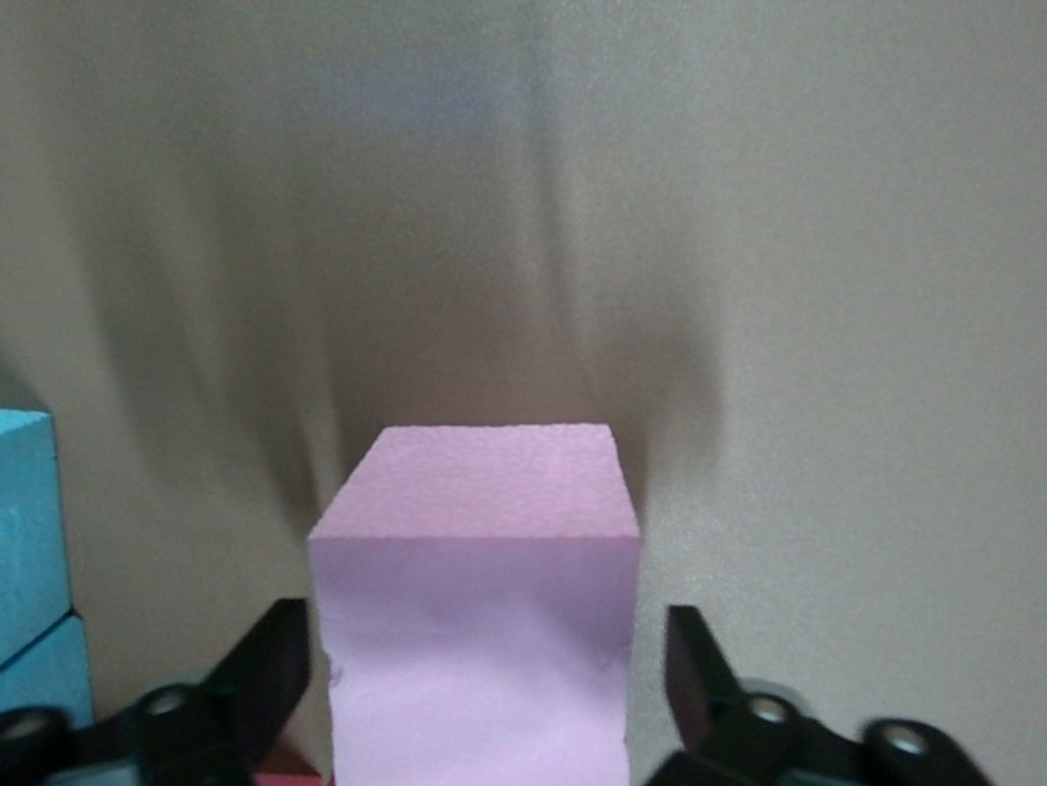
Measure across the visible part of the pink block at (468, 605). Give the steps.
Physical span: about 5.4 cm
Endpoints: (316, 605), (635, 605)
Span in pixels = 635 - 316 = 319 px
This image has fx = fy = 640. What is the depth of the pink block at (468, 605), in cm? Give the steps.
Depth = focal length * physical span / span in pixels = 640 * 5.4 / 319 = 10.8 cm
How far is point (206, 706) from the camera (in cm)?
10.5
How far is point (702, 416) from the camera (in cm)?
16.5
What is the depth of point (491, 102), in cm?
14.6
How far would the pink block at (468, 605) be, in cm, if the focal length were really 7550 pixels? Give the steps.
Depth = focal length * physical span / span in pixels = 7550 * 5.4 / 319 = 127.8 cm
